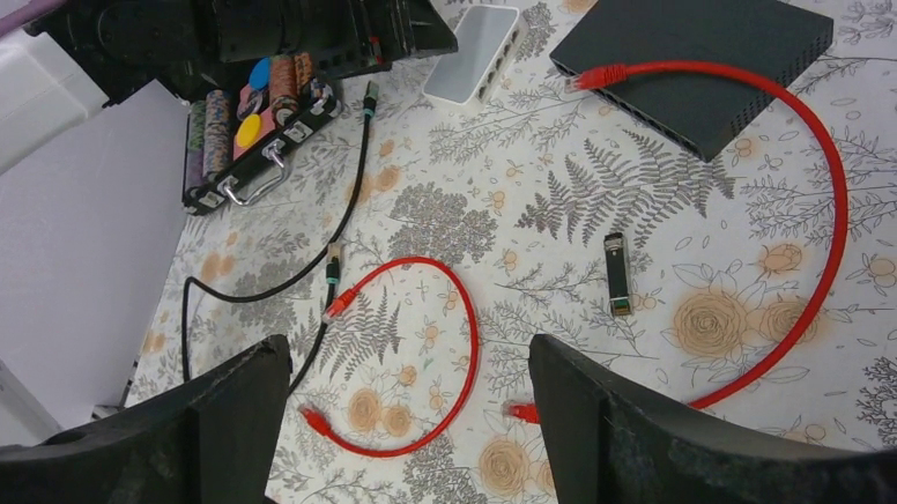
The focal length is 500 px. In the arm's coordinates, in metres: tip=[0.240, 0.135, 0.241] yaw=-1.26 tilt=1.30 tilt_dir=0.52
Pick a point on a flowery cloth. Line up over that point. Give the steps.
Flowery cloth: pixel (499, 190)
Going straight down, the gripper lands at: (631, 412)
Offset right in the picture ≈ -0.082 m
Offset up in the picture ≈ 0.196 m
Picture right, in the arm's axes = (cos(yaw), sin(yaw)) = (cos(-1.26), sin(-1.26)) = (0.306, -0.952)
Picture up, in the arm's axes = (-sin(yaw), cos(yaw)) = (0.952, 0.306)
Move = offset right × picture right + offset up × picture up = -0.082 × (0.306, -0.952) + 0.196 × (0.952, 0.306) = (0.162, 0.138) m
Target = tip + move = (0.240, 0.135) + (0.162, 0.138) = (0.402, 0.273) m
Distance to move = √(0.162² + 0.138²) = 0.213 m
Lined up already (within 0.02 m)? 0.213 ≥ 0.02, so no
